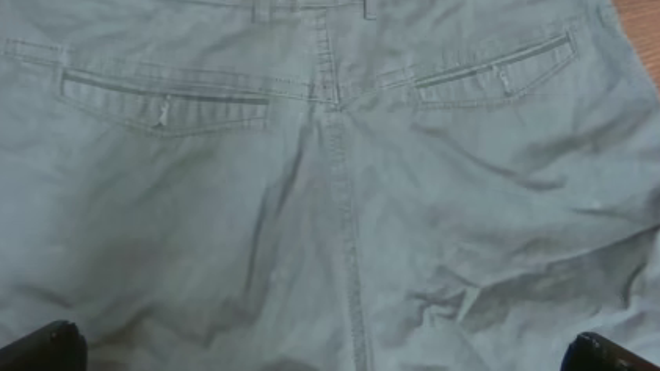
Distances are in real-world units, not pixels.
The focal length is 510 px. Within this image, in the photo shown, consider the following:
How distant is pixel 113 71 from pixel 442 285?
0.270 m

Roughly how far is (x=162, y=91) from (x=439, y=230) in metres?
0.216

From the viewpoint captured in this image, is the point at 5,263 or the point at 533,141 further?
the point at 533,141

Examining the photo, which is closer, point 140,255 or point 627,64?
point 140,255

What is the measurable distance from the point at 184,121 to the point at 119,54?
0.060 metres

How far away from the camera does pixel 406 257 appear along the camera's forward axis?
1.196ft

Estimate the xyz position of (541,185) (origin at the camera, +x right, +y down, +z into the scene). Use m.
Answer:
(0.161, 0.000, 0.387)

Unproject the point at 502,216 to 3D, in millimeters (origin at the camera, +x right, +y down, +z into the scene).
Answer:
(128, 23, 380)

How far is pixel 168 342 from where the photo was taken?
0.328 metres

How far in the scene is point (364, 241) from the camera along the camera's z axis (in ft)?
1.178

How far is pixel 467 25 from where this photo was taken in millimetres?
380

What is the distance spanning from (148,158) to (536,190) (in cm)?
28.2

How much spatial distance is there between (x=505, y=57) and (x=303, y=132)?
0.167 meters

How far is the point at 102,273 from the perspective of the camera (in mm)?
324

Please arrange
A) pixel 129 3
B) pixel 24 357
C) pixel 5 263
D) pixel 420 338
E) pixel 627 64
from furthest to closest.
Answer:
1. pixel 627 64
2. pixel 420 338
3. pixel 129 3
4. pixel 5 263
5. pixel 24 357

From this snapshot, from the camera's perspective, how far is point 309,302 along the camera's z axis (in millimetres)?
349

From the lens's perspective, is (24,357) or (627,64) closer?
(24,357)

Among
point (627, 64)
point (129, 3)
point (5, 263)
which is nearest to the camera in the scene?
point (5, 263)

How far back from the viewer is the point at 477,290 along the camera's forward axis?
0.374 m

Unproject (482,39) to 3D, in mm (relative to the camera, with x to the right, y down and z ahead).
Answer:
(115, -110, 382)

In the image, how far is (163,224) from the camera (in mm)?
333

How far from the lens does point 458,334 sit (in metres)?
0.370

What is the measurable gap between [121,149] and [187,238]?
0.072 m
